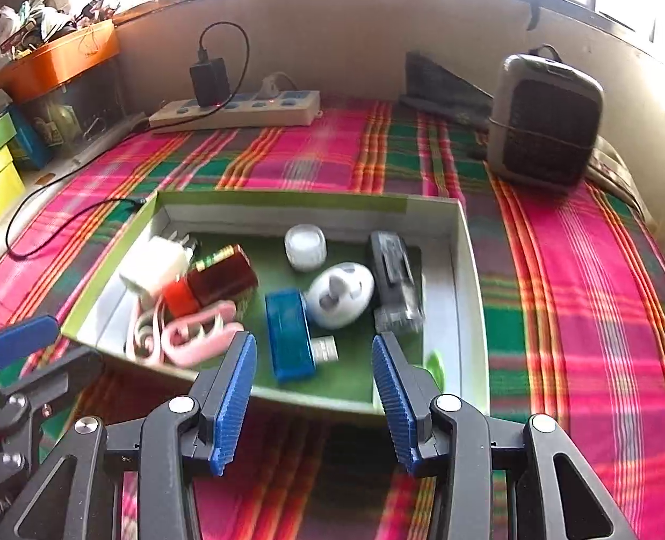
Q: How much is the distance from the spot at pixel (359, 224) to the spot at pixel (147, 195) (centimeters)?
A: 22.7
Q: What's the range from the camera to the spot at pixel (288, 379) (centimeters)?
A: 16.5
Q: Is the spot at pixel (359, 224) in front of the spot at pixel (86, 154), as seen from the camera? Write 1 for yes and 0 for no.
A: 1
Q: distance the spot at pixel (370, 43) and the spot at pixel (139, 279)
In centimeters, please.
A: 42.4
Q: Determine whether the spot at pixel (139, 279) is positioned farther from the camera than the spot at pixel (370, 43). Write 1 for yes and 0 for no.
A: 0
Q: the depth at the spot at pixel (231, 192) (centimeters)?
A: 23.7
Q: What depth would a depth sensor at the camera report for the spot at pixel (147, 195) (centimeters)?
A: 30.2
